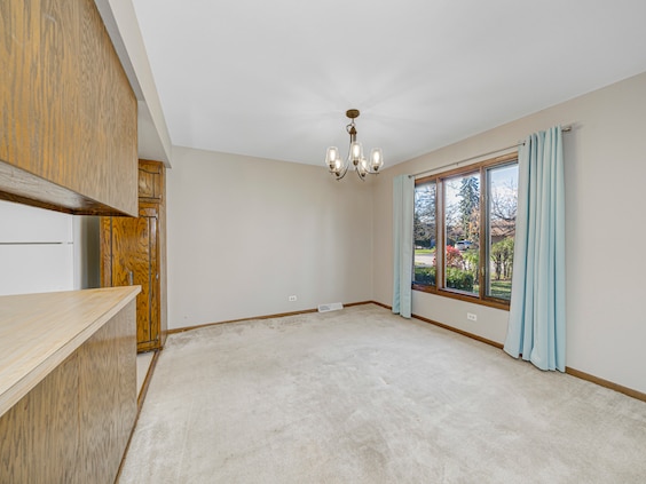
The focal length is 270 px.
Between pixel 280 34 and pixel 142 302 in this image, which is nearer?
pixel 280 34

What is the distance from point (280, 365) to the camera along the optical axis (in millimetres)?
2868

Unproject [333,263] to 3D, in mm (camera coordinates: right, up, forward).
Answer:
(227, -410, 5105)

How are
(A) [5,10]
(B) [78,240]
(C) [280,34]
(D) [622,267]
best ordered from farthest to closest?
(B) [78,240], (D) [622,267], (C) [280,34], (A) [5,10]

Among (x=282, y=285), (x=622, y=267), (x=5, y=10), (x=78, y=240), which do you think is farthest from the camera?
(x=282, y=285)

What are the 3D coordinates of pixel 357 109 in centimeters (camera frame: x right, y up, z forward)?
(38, 139, 283)

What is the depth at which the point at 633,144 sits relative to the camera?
2165 millimetres

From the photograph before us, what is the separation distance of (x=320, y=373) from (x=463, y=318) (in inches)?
86.7

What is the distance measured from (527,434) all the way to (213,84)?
3.63m

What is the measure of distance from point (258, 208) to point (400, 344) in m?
2.94

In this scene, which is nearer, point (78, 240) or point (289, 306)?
point (78, 240)

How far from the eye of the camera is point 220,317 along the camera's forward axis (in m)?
4.24

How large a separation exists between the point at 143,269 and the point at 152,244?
0.30 metres

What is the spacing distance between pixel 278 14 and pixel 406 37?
850mm

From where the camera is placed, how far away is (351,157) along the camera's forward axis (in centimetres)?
275

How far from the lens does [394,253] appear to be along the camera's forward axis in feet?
15.5

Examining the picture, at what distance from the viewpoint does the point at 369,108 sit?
9.23 ft

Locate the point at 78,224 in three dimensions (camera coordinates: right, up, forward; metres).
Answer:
(-2.47, 0.17, 2.94)

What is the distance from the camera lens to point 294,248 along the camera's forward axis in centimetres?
478

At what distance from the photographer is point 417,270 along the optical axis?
4.55 m

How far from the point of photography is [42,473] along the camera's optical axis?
890 millimetres

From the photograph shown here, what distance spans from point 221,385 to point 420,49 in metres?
3.19

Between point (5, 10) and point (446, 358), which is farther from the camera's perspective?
point (446, 358)
